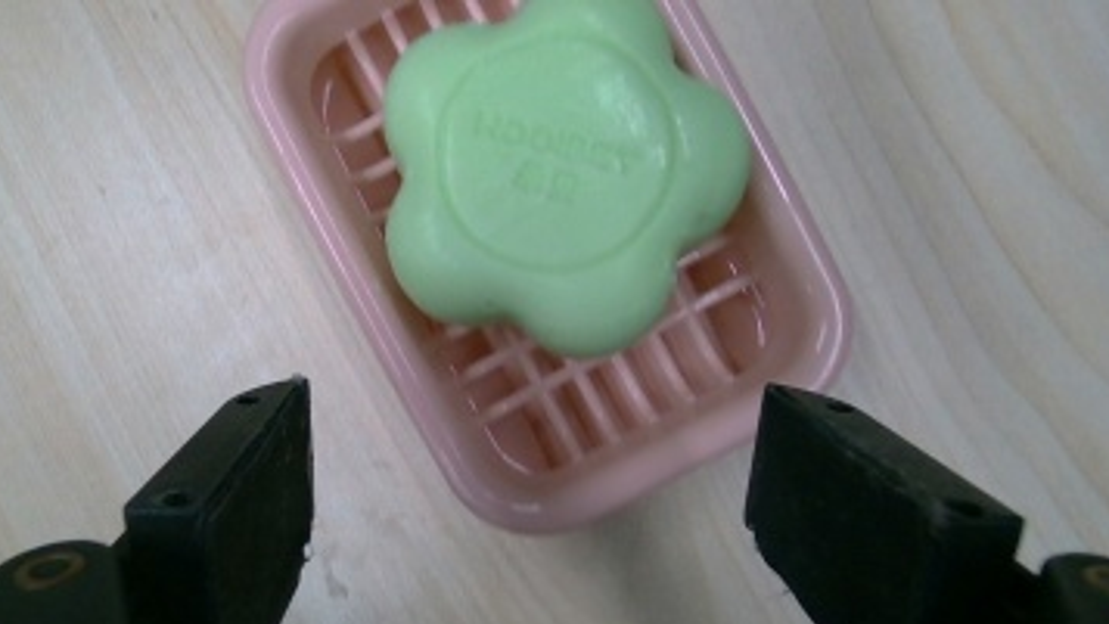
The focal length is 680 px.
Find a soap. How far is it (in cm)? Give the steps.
Position in the image: (566, 153)
Endpoints: (402, 180), (747, 180)
Apparent span = 747 − 402 = 345 px
Physical span ≈ 5.8 cm
Distance from the camera = focal length × physical span ÷ apparent span = 680 × 5.8 ÷ 345 = 11.4 cm
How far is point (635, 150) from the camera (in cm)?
10.8
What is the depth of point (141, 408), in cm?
17.3
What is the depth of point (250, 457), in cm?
7.4
